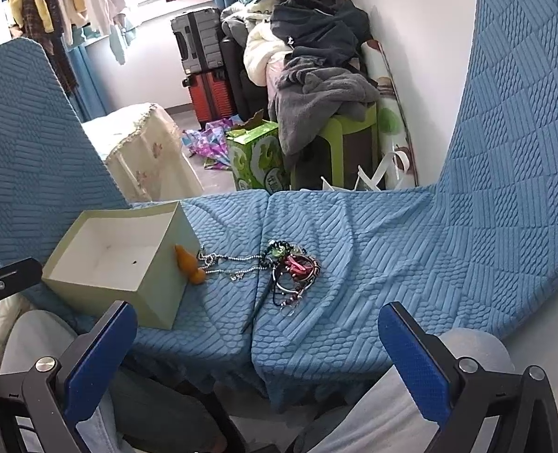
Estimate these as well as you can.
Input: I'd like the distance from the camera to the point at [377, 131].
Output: 90.1 centimetres
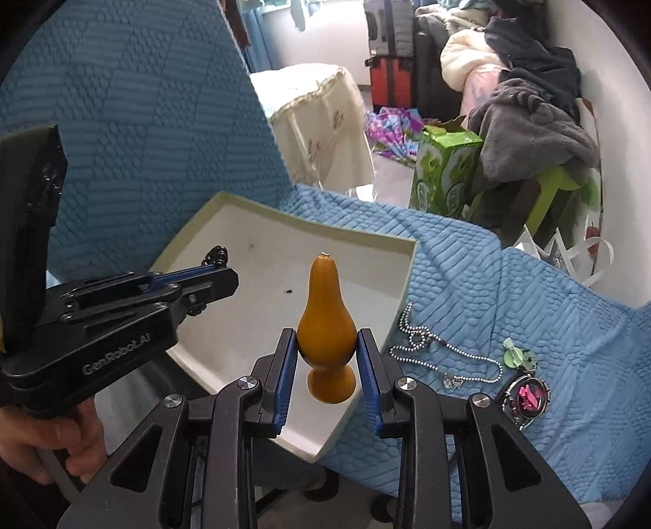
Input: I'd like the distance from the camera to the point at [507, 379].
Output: 19.9 centimetres
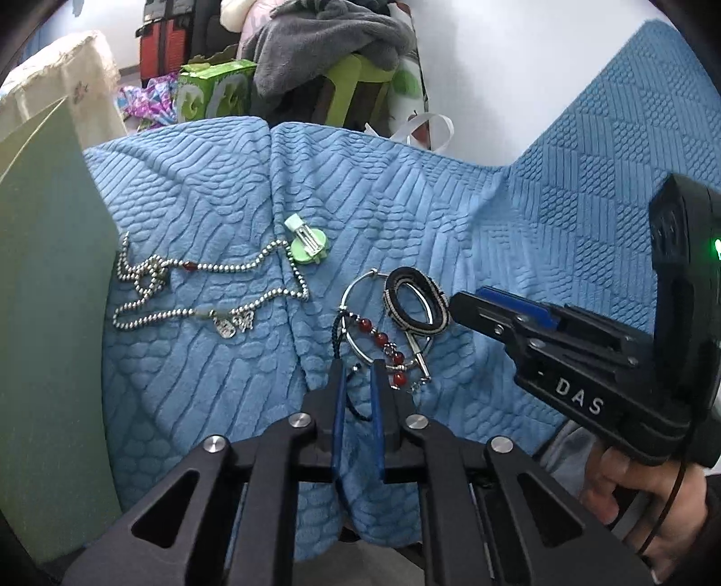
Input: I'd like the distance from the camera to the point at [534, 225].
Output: 32.3 centimetres
